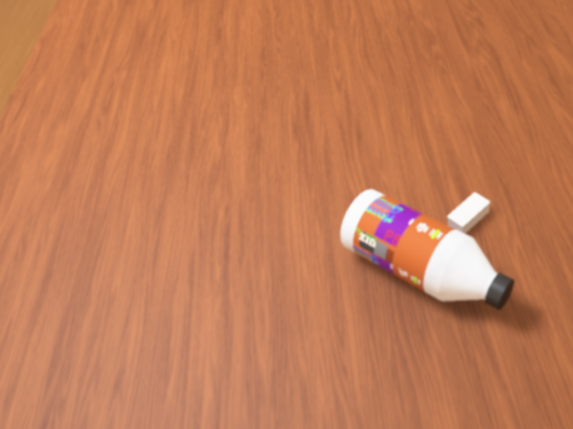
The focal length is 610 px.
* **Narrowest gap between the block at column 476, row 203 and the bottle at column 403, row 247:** 2.8 cm
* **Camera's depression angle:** 48°
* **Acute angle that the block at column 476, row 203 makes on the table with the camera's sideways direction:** 39°
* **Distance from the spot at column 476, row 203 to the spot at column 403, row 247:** 12.0 cm
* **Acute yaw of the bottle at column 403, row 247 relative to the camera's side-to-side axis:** 42°
